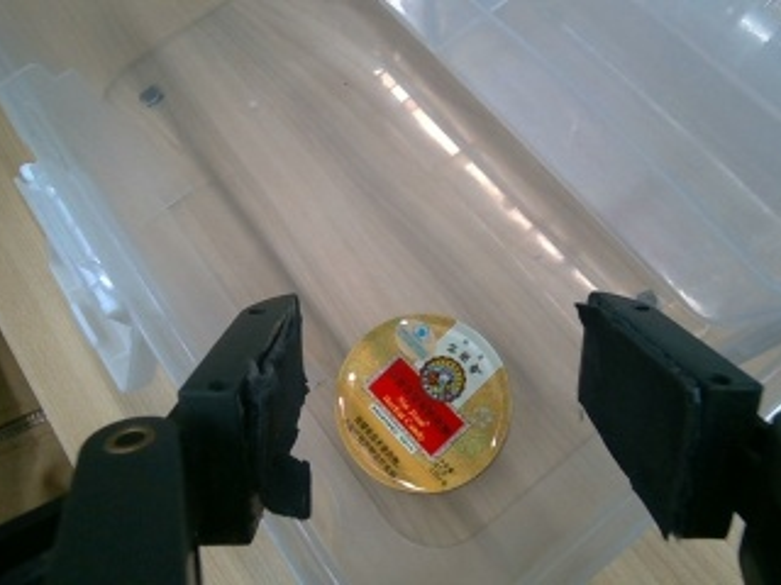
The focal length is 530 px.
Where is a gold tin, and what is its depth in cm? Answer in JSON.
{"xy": [425, 403], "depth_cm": 20.4}
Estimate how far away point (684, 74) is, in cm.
26.7
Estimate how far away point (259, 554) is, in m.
0.220
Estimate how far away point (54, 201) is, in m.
0.158
